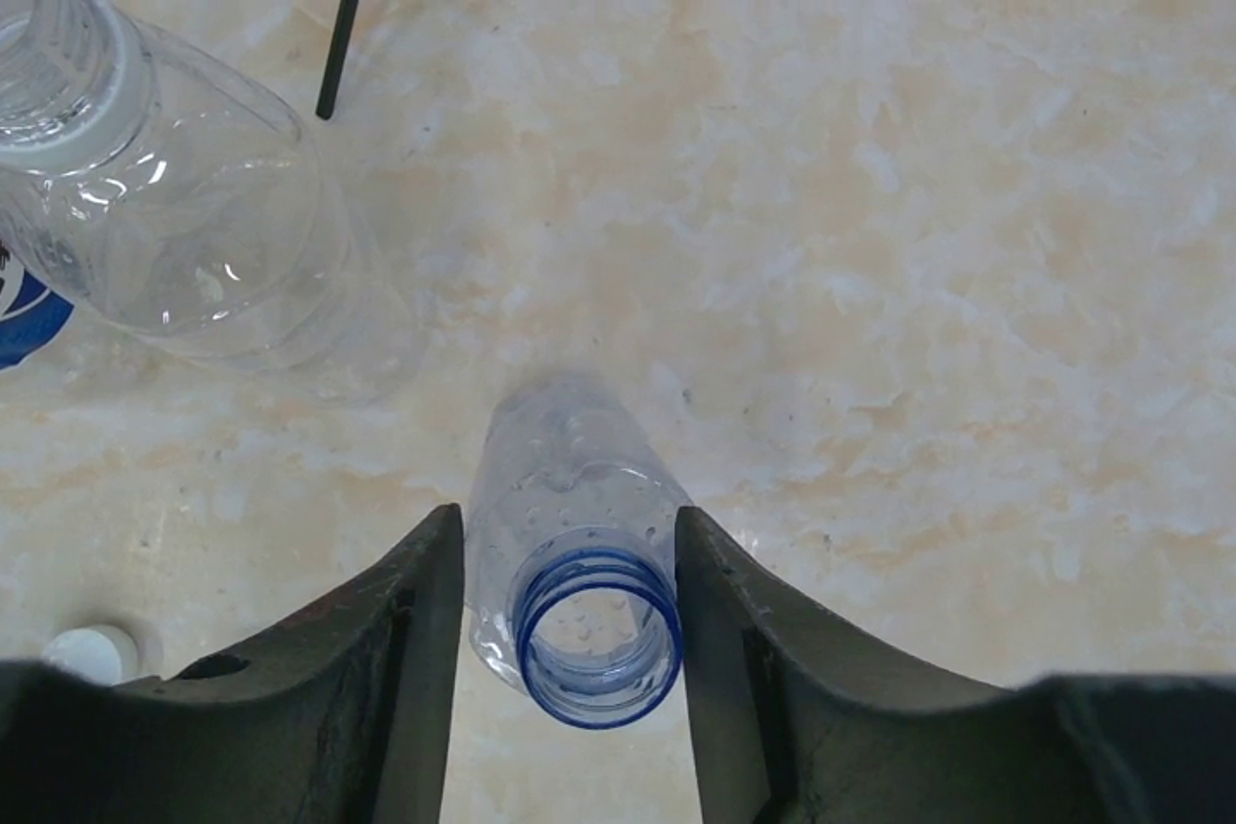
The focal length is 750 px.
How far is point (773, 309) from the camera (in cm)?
31.8
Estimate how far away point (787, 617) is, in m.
0.091
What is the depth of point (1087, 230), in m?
0.330
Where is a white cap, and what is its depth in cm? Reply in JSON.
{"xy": [93, 651], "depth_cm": 27.7}
